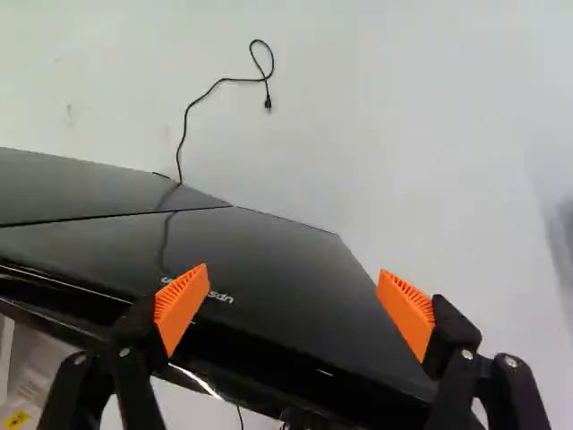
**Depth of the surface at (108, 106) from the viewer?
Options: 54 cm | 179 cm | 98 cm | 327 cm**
98 cm

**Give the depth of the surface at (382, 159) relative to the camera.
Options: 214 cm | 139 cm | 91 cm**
91 cm

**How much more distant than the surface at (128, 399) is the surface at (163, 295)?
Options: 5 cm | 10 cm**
5 cm

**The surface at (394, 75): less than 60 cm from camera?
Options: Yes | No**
No

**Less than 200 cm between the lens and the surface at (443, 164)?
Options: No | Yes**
Yes

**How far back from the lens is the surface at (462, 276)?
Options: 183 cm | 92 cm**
92 cm

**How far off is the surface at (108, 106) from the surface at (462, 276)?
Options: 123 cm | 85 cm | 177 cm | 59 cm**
177 cm

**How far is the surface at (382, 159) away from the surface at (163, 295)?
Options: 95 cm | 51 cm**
95 cm

